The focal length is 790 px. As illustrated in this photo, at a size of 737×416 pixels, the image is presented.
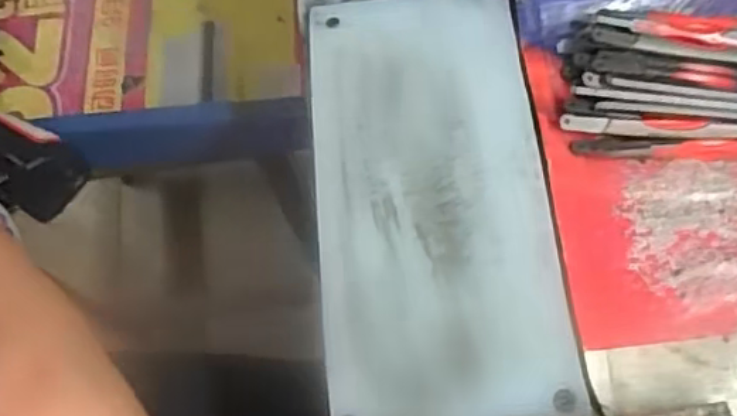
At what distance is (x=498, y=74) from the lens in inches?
13.56

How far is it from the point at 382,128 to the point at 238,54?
11.06 inches

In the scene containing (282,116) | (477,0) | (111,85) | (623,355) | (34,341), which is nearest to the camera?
(34,341)

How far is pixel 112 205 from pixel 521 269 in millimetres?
884

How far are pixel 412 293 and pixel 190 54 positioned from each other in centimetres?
35.8

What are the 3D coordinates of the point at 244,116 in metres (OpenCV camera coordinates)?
(-0.076, -0.056, 0.486)

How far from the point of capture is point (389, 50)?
0.354m

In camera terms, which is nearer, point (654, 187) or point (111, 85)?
point (654, 187)

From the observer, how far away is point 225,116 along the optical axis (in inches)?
19.22

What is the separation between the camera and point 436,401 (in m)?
0.288

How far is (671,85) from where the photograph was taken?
32.3 cm

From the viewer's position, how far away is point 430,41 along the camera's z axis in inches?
13.91

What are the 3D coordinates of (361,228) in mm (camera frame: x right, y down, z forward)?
(-3, 8, 319)

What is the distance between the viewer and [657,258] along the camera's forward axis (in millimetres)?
309

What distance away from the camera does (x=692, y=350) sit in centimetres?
29.3

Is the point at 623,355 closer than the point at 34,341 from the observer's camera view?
No

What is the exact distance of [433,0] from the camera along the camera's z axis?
363 mm

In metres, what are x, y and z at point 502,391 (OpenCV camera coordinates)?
(0.049, 0.067, 0.287)

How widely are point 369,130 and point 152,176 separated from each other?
790 mm

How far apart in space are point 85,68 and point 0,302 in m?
0.358

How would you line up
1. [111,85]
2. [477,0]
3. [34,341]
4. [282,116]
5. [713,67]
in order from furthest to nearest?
[111,85] > [282,116] > [477,0] > [713,67] > [34,341]

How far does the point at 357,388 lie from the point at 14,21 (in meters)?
0.474

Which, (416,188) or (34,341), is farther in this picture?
(416,188)
